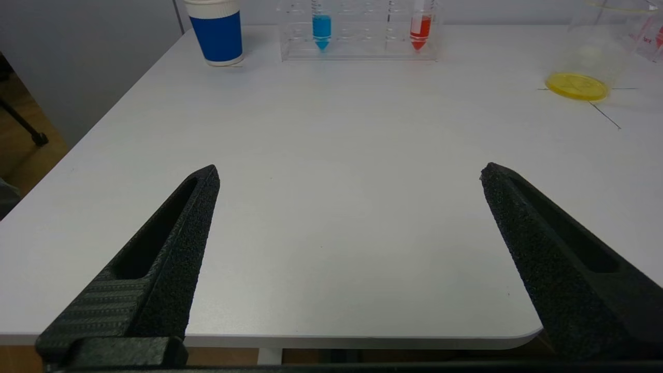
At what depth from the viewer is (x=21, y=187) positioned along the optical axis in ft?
4.648

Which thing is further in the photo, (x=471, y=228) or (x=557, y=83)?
(x=557, y=83)

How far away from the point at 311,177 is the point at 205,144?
0.424 ft

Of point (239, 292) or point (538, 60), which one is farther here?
point (538, 60)

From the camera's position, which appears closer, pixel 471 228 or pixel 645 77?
pixel 471 228

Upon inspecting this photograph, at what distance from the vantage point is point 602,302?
0.066 meters

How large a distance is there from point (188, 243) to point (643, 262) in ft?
1.034

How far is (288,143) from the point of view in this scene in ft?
1.183

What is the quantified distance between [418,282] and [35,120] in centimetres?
227.3

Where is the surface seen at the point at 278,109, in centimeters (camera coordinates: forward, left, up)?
(41.4, 6.1, 9.2)

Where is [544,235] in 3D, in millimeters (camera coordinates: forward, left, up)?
(85, -55, -13)

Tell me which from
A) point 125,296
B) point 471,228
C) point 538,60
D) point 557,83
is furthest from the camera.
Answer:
point 538,60

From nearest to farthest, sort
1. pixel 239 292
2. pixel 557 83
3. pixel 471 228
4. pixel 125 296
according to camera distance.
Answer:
pixel 125 296 < pixel 239 292 < pixel 471 228 < pixel 557 83

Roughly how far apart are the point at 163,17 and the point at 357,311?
713 mm

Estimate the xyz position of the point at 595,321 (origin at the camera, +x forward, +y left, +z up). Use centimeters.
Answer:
(6.8, -5.5, -2.8)

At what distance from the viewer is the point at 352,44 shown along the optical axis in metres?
0.525

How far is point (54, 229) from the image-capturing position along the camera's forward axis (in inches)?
10.87

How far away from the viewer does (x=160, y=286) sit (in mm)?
76

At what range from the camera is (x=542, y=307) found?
0.085m

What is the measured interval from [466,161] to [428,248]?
4.79 inches

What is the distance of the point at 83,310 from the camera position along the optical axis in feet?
0.217

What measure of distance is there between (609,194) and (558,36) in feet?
1.454

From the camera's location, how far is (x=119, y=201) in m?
0.300
